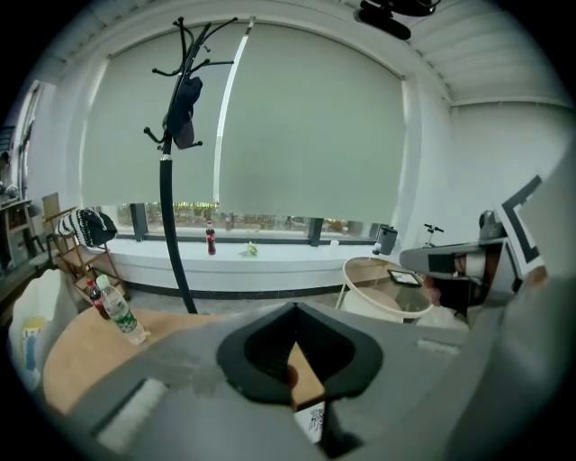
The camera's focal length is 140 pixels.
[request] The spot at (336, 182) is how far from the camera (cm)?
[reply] 102.8 cm
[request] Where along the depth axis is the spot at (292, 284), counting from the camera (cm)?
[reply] 104.1 cm
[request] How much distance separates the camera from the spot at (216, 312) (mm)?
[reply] 851 mm
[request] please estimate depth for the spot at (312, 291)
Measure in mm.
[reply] 1111 mm
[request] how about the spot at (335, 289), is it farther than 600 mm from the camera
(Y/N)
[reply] Y
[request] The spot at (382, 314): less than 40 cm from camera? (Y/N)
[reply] N
